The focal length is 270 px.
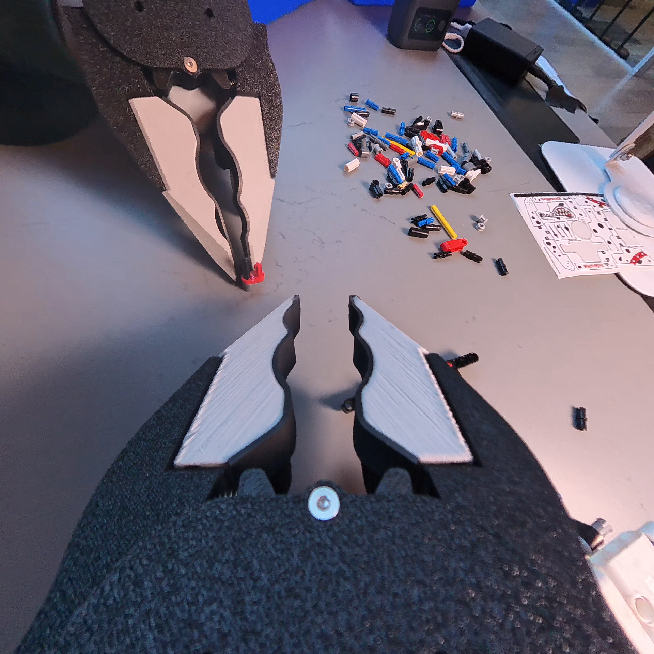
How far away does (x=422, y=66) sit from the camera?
375mm

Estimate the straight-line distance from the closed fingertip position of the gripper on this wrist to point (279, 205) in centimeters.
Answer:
12.4

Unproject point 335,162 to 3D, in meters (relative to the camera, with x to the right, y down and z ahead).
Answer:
(0.008, -0.158, 0.264)

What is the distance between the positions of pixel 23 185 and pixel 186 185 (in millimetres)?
144

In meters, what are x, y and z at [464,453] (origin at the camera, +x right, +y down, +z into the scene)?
(0.032, 0.030, 0.064)

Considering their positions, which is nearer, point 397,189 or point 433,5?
point 397,189

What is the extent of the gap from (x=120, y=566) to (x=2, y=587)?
14.6 cm

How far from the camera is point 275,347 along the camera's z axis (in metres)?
0.098

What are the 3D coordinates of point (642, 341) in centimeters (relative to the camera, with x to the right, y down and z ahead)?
(27.7, 1.3, 24.1)

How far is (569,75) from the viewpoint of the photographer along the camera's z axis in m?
2.268

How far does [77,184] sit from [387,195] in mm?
248

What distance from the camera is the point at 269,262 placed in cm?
20.5

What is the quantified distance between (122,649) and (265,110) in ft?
0.682

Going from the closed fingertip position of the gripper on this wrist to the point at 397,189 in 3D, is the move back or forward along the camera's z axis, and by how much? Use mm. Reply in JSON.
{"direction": "forward", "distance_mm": 106}

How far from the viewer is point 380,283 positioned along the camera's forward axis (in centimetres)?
21.6

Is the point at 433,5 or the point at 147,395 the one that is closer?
the point at 147,395

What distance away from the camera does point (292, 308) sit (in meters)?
0.124

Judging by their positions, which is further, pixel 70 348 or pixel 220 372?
pixel 70 348

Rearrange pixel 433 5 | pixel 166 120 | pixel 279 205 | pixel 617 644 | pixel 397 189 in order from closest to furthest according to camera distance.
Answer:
pixel 617 644
pixel 166 120
pixel 279 205
pixel 397 189
pixel 433 5

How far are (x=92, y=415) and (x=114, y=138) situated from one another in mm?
223

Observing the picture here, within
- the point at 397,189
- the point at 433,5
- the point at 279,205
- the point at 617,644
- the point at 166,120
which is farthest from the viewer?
the point at 433,5

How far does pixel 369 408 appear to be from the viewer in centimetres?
7.5

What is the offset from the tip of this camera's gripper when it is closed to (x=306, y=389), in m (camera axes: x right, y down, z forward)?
(-0.013, 0.054, 0.020)

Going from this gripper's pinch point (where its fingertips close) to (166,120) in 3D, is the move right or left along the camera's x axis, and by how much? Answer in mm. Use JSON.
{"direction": "left", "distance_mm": 82}

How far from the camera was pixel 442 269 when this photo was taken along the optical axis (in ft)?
0.769

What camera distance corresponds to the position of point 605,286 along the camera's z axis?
26.2 centimetres

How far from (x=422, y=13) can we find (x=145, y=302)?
0.488m
